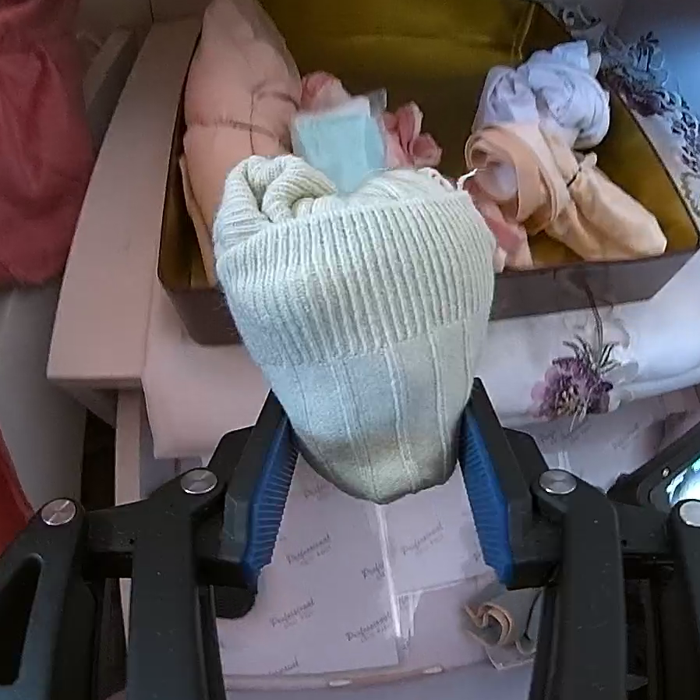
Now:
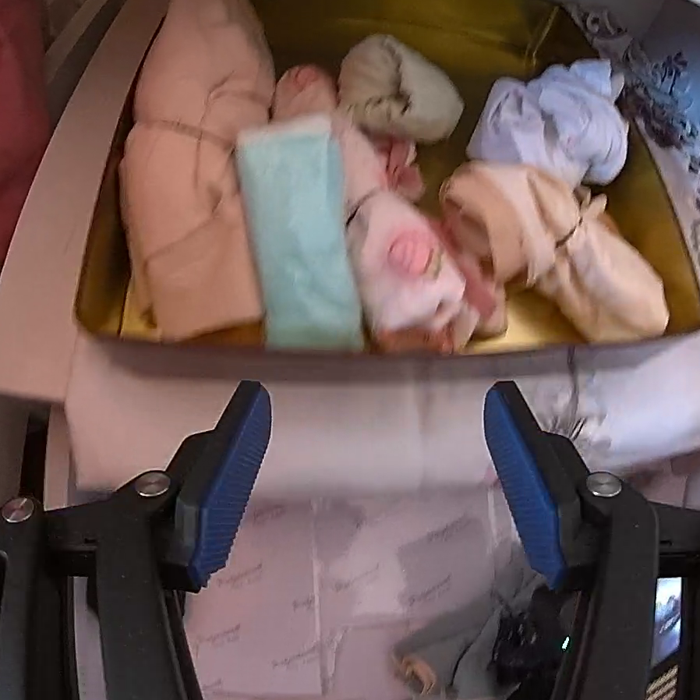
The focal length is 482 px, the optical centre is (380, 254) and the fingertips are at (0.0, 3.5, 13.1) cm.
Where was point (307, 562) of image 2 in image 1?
[373, 529]
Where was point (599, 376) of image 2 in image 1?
[618, 308]
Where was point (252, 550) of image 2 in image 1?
[317, 523]
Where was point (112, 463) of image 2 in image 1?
[188, 429]
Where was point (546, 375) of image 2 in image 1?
[571, 310]
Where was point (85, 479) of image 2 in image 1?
[162, 449]
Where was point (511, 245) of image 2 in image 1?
[533, 183]
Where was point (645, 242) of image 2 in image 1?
[639, 189]
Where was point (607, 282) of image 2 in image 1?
[611, 215]
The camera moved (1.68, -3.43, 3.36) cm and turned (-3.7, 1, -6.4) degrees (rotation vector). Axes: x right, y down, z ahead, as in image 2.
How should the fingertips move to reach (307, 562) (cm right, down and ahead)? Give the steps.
In image 1: (373, 529)
Lens distortion: too large to triangulate
Depth ≈ 25.6 cm
Right of the camera ≈ -4.5 cm
Down from the camera ≈ 19.4 cm
From the fingertips = (right, down, depth) - fingertips = (-4.5, 19.4, 25.6) - (0.0, 3.5, 13.1) = (-4.5, 15.9, 12.5) cm
Would closing now pinch that exact spot? no
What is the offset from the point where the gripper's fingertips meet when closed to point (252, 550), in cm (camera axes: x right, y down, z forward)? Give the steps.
In image 1: (317, 523)
Lens distortion: too large to triangulate
Depth ≈ 25.4 cm
Right of the camera ≈ -8.0 cm
Down from the camera ≈ 18.6 cm
From the fingertips = (right, down, depth) - fingertips = (-8.0, 18.6, 25.4) - (0.0, 3.5, 13.1) = (-8.0, 15.1, 12.3) cm
Would closing now pinch that exact spot? no
